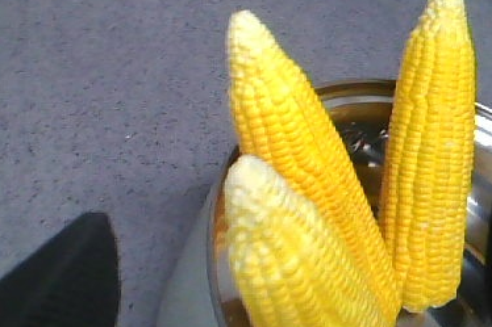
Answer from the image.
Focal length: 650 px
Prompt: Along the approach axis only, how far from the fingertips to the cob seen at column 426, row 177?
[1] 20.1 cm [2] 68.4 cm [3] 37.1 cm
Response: [1]

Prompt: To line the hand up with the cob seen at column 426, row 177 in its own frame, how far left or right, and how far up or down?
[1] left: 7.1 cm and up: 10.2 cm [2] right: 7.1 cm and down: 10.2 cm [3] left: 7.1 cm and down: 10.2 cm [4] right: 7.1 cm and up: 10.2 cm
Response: [2]

